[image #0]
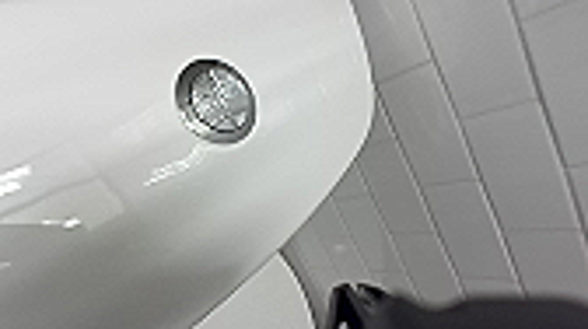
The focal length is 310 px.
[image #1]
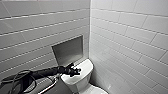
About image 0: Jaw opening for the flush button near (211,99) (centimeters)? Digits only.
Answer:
5.3
